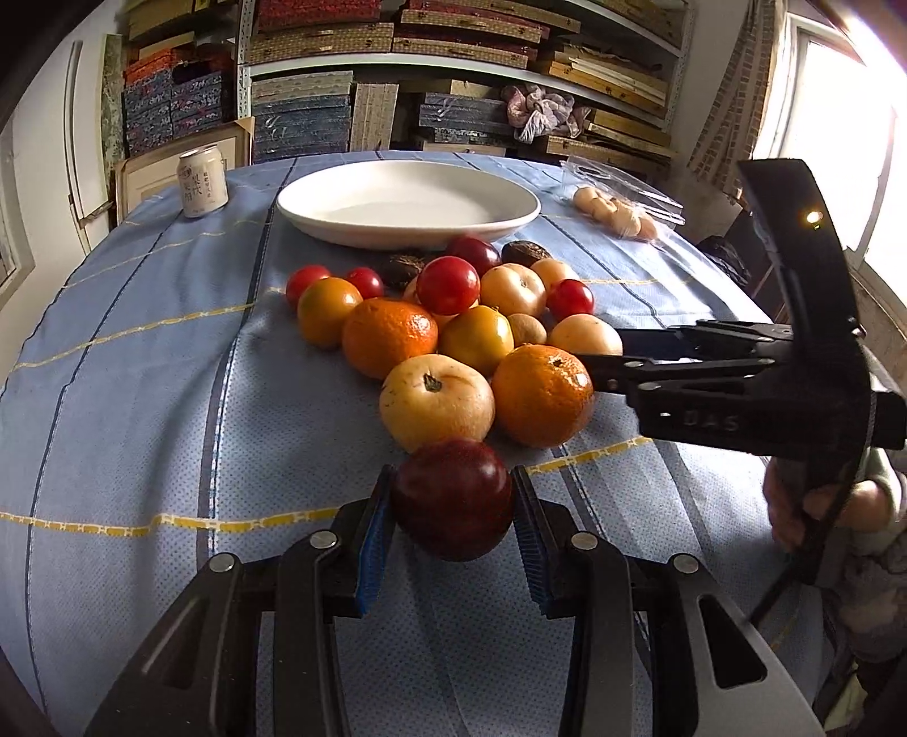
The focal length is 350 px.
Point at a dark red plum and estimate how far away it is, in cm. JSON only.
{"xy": [452, 499], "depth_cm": 9.2}
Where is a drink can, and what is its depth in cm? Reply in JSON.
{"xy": [202, 180], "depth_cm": 27.9}
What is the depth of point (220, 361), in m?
0.166
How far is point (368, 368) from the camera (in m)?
0.152
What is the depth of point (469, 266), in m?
0.162
